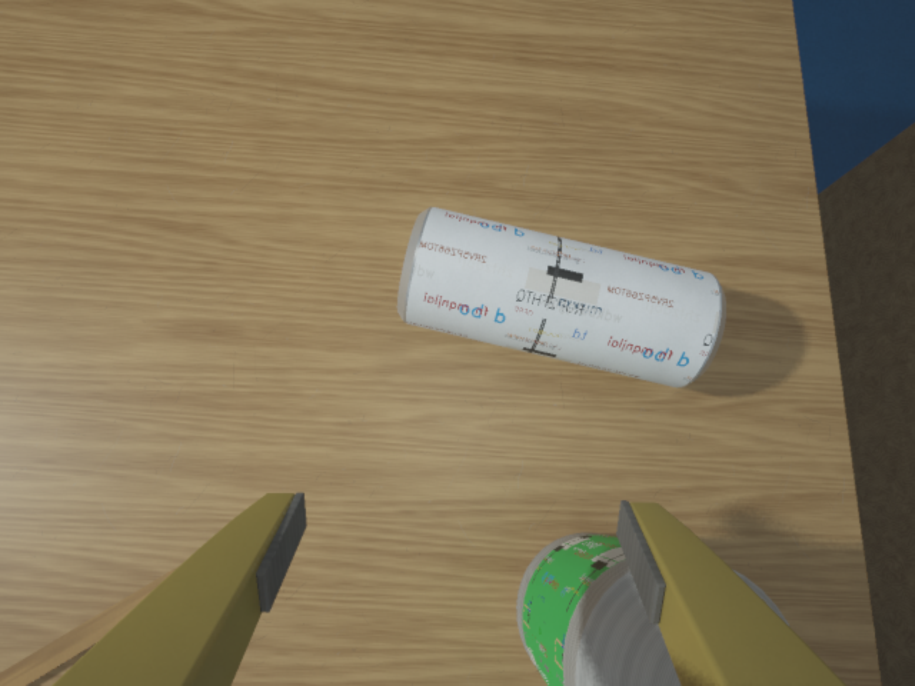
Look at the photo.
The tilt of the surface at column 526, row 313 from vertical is 49 degrees.
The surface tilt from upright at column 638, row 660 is 36 degrees.
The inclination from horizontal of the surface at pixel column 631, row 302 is 10 degrees.
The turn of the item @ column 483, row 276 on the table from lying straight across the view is 13 degrees.
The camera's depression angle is 75 degrees.
